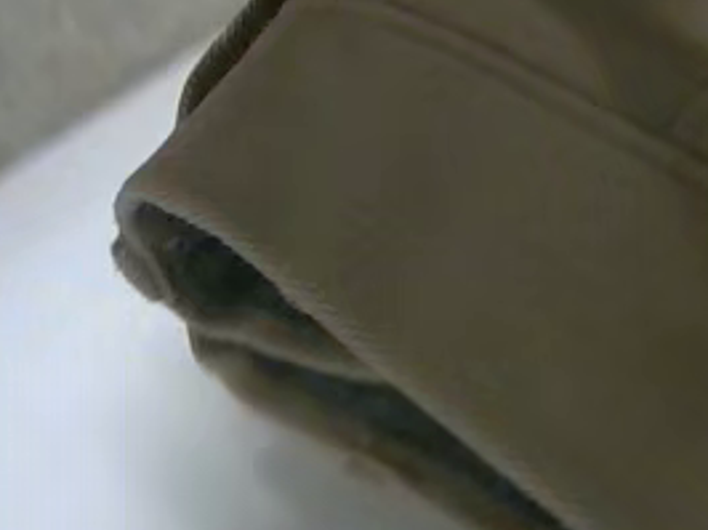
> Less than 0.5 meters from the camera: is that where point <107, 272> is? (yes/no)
Yes.
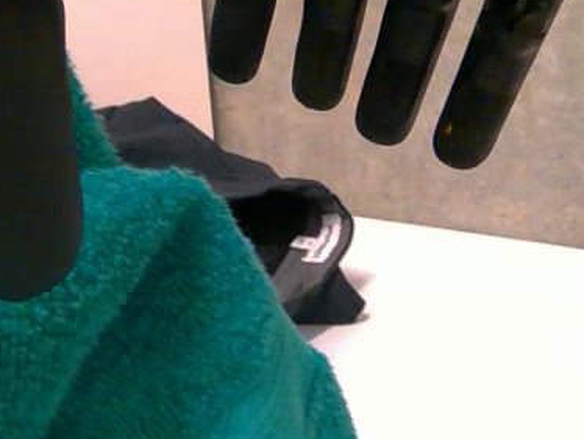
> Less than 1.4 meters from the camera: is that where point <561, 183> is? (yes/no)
Yes.
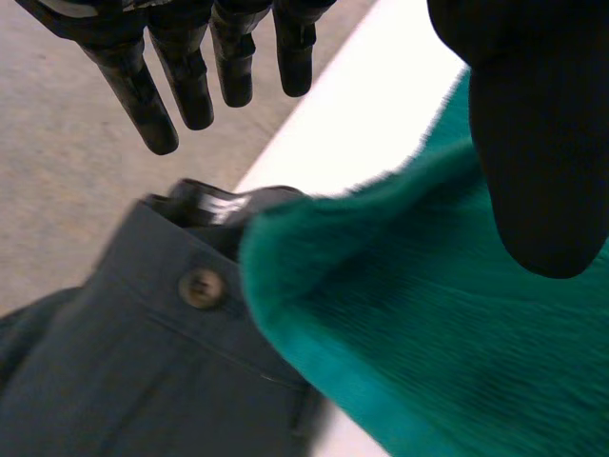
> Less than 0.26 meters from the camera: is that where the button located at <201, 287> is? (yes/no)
Yes.
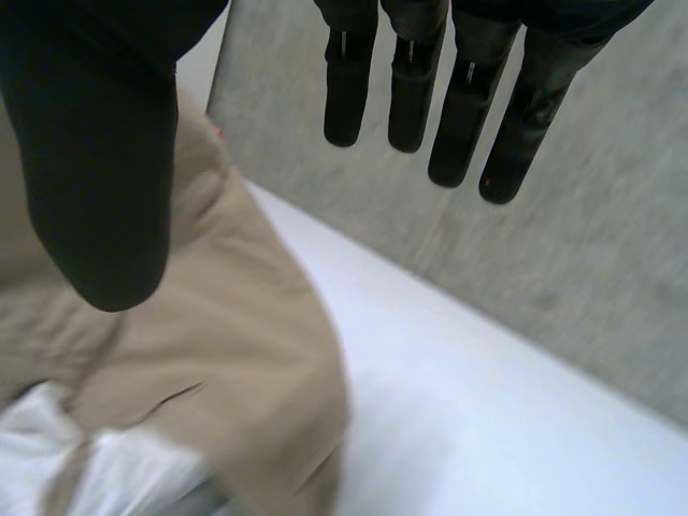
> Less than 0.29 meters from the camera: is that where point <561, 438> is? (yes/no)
No.
